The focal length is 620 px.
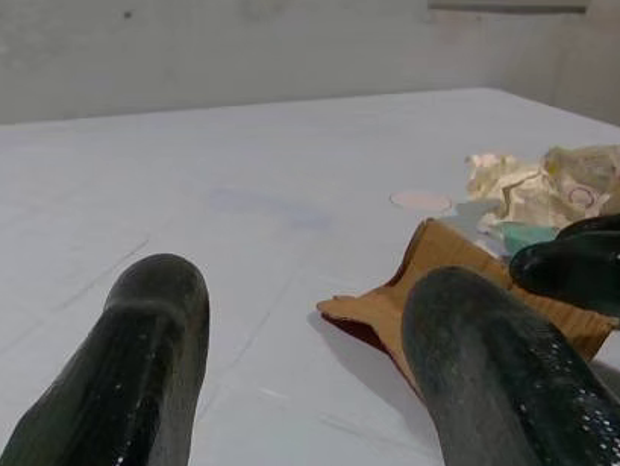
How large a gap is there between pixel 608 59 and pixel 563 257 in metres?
0.938

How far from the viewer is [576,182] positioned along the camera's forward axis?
0.446 metres

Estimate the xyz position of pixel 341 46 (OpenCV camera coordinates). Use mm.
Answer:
(45, -265, 883)

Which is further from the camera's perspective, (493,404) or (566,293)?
(566,293)

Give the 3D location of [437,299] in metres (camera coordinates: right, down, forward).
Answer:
(0.020, 0.011, 0.100)

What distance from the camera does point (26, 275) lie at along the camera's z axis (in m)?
0.363

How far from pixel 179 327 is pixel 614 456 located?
51 mm

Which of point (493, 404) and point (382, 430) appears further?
point (382, 430)

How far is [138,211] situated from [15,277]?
119 millimetres

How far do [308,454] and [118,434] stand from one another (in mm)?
196

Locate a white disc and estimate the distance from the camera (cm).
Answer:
(423, 201), 50.5 cm

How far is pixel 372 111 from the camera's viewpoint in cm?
83.5

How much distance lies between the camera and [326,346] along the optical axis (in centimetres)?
30.9

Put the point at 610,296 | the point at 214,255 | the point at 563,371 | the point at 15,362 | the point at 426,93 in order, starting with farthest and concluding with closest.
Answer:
the point at 426,93 → the point at 214,255 → the point at 15,362 → the point at 610,296 → the point at 563,371

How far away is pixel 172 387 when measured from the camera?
7.1 cm

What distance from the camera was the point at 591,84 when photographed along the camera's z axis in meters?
1.065

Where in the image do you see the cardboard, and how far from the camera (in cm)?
[435, 251], 33.6 cm

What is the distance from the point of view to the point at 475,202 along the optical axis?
1.671ft

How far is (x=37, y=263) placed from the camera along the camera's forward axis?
0.378 m
